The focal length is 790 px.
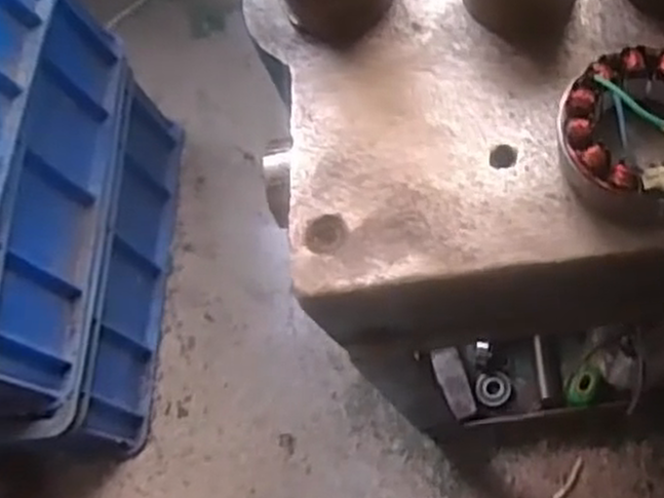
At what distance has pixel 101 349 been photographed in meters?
0.863

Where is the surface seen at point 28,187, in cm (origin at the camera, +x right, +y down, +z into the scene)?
(-25.2, -5.7, 77.6)

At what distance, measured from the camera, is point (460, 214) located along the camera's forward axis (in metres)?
0.414

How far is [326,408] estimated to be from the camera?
0.855 meters

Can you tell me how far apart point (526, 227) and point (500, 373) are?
0.434m

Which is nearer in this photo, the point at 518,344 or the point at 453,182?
the point at 453,182

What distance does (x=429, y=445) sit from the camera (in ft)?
2.668

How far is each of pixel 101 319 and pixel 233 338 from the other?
0.138 meters

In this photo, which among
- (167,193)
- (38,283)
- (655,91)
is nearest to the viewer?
(655,91)

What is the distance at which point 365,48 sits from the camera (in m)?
0.468

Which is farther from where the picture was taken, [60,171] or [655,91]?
[60,171]

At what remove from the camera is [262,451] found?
86.1 cm

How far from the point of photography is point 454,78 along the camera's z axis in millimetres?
447

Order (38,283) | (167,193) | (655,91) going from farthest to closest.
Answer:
(167,193) > (38,283) > (655,91)

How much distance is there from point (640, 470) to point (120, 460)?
51.7 centimetres

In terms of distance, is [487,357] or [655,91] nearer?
[655,91]

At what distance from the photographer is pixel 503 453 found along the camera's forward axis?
78.8 centimetres

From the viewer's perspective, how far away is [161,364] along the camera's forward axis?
0.925m

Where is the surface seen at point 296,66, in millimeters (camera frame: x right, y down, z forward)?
(-18, -107, 476)

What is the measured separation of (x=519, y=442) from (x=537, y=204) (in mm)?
445

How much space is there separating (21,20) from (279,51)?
33.0cm

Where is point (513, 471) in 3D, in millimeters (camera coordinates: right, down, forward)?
(181, 220, 781)

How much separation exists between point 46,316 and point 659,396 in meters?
0.566
